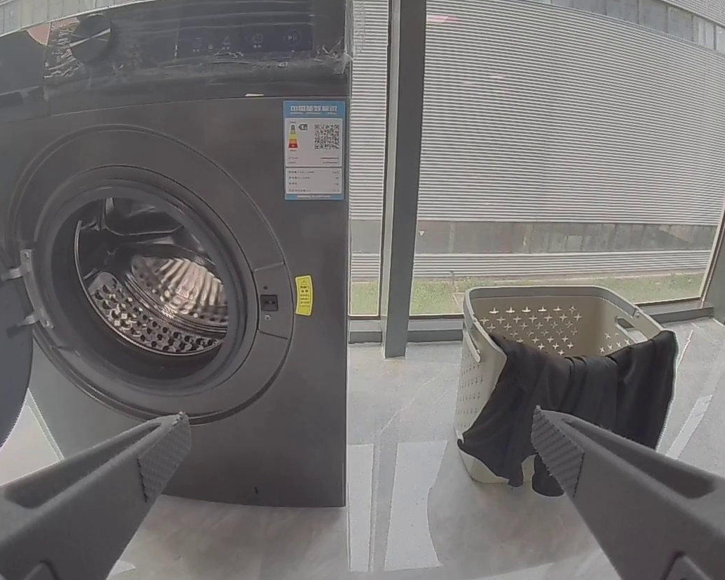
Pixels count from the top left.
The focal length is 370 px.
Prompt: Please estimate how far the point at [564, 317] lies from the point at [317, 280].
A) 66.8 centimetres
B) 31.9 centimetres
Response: A

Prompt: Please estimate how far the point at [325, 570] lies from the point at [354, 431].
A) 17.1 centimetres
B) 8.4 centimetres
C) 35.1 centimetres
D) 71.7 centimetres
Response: C

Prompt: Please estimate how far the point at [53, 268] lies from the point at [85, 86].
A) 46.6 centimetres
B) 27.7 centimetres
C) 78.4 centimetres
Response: B

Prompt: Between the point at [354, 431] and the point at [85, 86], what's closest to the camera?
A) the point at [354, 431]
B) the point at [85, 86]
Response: B

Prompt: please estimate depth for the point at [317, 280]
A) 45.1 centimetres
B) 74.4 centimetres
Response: A

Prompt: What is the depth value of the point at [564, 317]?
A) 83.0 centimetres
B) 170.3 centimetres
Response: A

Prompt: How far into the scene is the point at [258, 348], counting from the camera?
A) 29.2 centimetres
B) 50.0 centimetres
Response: B

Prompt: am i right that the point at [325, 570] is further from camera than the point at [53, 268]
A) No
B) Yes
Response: B

